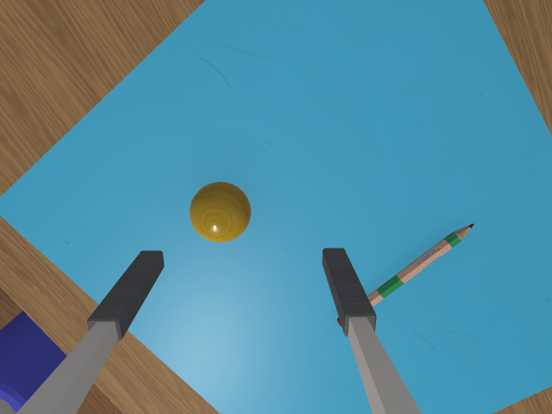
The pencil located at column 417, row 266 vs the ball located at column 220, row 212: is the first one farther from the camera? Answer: Yes.
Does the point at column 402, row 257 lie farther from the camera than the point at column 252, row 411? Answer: No.
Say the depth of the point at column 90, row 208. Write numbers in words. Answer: Twenty-four centimetres.
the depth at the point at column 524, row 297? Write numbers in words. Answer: Twenty-six centimetres.
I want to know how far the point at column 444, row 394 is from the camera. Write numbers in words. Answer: Thirty centimetres.
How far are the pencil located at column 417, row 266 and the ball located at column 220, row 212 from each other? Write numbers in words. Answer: Fifteen centimetres.
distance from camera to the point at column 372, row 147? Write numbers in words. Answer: Twenty-three centimetres.
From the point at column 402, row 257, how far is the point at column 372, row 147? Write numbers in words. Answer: Nine centimetres.
